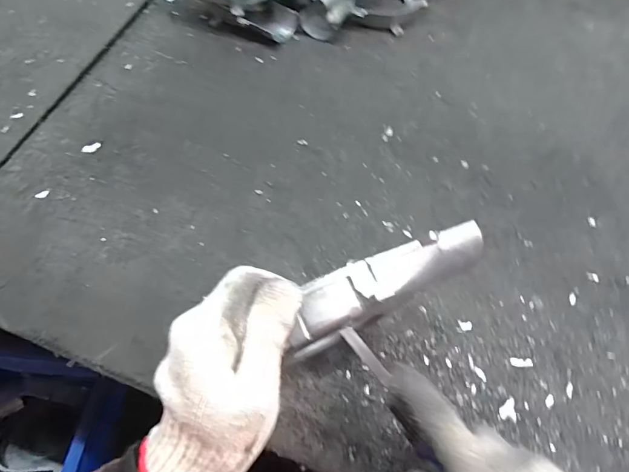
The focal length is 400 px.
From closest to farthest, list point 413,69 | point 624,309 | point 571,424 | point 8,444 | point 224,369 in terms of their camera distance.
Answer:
point 224,369 → point 571,424 → point 624,309 → point 413,69 → point 8,444

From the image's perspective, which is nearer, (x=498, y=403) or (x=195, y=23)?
(x=498, y=403)

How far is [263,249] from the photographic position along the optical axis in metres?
0.437

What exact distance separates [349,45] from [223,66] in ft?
0.626

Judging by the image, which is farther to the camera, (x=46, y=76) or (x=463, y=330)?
(x=46, y=76)

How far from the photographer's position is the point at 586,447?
352 millimetres

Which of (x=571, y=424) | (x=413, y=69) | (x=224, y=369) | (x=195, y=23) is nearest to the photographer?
(x=224, y=369)

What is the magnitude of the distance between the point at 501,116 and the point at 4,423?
910 mm

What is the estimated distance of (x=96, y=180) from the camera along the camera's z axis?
19.06 inches

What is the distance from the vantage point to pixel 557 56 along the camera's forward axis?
1.838 feet

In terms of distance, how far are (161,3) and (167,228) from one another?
0.442m

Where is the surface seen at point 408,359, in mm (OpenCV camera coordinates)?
(89, 114, 384)

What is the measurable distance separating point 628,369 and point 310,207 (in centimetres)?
34.2

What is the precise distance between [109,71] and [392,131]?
16.74 inches

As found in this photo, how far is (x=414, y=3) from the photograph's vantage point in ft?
1.965

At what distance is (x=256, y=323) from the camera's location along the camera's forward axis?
0.233 metres

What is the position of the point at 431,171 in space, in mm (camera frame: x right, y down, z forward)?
(142, -81, 479)

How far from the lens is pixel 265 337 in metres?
0.233

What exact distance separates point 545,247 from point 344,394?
263 millimetres

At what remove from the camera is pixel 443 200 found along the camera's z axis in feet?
1.508

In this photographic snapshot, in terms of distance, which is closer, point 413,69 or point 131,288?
point 131,288

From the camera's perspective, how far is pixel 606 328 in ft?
1.288

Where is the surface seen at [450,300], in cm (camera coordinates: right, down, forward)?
(13.7, 6.3, 40.6)
